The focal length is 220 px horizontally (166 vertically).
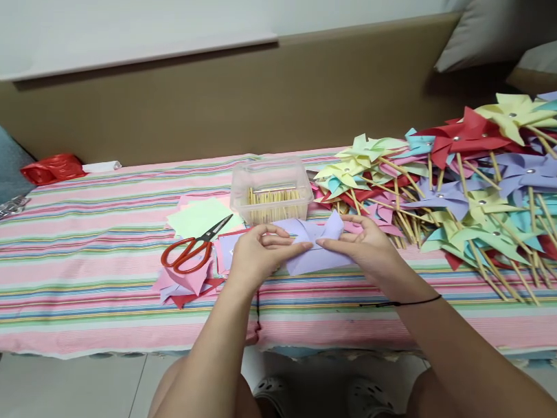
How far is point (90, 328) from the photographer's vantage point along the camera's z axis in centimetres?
33.7

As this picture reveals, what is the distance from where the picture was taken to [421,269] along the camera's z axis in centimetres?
41.8

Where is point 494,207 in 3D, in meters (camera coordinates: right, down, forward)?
(0.350, -0.002, 0.404)

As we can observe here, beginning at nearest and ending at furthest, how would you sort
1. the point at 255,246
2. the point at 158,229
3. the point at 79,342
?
1. the point at 255,246
2. the point at 79,342
3. the point at 158,229

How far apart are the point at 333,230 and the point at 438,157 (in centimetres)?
26.9

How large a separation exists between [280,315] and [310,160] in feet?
1.684

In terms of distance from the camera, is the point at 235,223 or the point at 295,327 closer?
the point at 295,327

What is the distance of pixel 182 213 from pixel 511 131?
0.627m

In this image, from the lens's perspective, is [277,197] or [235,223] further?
[277,197]

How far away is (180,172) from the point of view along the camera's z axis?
2.304ft

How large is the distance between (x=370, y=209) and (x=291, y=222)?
21.7 cm

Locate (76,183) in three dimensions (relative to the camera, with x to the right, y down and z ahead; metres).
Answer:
(-0.723, -0.120, 0.714)

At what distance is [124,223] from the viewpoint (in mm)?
513

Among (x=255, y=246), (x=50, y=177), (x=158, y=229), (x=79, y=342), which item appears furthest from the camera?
(x=50, y=177)

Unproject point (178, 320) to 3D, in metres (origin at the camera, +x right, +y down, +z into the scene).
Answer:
(-0.170, 0.251, 0.346)

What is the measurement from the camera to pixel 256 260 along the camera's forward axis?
244 millimetres

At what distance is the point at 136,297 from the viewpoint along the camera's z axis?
368mm

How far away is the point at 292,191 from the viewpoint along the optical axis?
580 millimetres

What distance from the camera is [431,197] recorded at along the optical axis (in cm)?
43.3

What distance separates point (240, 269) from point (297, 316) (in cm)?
19.5

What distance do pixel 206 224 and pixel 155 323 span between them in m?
0.265

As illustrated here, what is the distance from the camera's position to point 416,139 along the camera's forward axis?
443mm

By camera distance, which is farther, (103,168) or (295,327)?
(103,168)
